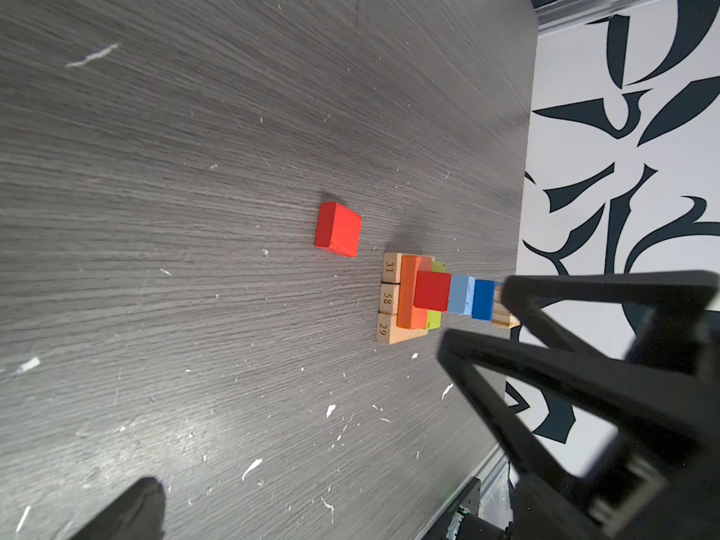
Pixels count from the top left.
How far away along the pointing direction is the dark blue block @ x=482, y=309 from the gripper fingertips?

It's 18.9 cm.

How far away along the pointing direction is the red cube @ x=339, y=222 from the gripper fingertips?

It's 17.5 cm.

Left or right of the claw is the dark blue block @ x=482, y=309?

Easy: right.

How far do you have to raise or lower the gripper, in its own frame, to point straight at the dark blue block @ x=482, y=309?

Shift 5.2 cm down.

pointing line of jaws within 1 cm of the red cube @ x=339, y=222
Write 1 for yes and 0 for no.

0

